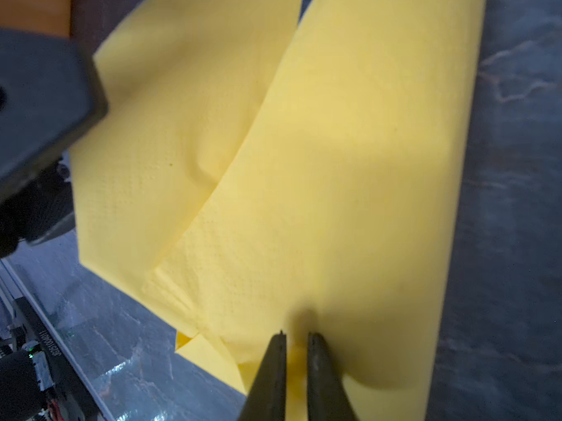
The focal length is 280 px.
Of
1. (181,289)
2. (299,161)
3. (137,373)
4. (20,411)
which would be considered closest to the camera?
(299,161)

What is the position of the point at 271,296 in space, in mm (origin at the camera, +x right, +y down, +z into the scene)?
(-3, 28, 101)

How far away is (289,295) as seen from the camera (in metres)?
0.097

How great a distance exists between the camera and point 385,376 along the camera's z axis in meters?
0.085

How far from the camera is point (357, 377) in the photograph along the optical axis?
8.8 centimetres

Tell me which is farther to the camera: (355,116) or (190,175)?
(190,175)

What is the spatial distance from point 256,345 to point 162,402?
0.392 ft

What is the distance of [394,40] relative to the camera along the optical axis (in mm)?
66

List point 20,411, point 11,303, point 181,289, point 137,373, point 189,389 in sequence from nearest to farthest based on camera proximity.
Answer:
1. point 181,289
2. point 189,389
3. point 137,373
4. point 20,411
5. point 11,303

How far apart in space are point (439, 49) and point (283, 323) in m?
0.090

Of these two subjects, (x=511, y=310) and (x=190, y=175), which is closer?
(x=511, y=310)

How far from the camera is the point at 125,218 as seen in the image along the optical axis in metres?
0.101

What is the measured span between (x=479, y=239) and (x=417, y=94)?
0.038m

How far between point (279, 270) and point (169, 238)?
45 mm

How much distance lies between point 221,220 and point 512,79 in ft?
0.298

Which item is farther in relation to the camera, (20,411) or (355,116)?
(20,411)

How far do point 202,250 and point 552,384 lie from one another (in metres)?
0.106

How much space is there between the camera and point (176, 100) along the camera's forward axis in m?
0.091

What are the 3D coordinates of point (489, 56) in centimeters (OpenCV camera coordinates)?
(4.9, -3.4, 6.1)

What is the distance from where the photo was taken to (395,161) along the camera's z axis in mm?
72

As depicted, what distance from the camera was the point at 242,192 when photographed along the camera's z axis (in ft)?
0.318

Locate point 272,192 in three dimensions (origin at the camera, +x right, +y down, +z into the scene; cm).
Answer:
(-0.2, -0.6, 9.2)

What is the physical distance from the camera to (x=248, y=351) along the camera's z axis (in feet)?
0.366
